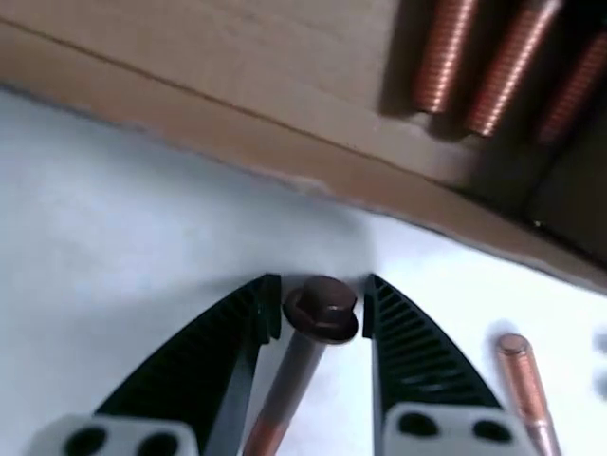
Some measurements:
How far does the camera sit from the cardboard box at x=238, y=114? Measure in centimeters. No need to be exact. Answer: 10 centimeters
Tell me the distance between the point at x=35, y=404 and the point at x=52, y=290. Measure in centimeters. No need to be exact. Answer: 4 centimeters
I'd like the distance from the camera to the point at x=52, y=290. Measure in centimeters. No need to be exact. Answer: 13 centimeters
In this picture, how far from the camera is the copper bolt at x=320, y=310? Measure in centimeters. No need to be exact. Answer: 11 centimeters
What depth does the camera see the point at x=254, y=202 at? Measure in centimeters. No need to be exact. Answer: 12 centimeters
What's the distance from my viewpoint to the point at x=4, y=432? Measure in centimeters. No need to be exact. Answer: 14 centimeters
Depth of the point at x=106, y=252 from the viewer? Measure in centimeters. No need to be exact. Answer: 12 centimeters
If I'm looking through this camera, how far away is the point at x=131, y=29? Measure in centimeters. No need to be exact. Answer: 10 centimeters
